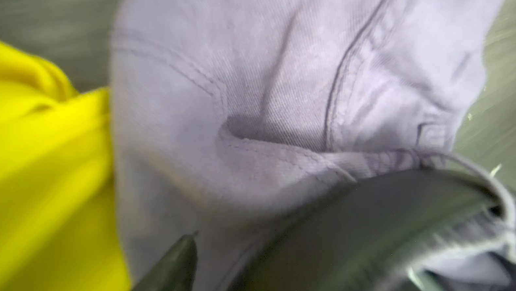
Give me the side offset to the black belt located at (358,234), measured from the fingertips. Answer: Right: 2.9 centimetres.
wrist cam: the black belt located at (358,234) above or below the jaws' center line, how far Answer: Up: 2.5 centimetres.
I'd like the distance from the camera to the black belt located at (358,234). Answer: 7.2 centimetres.
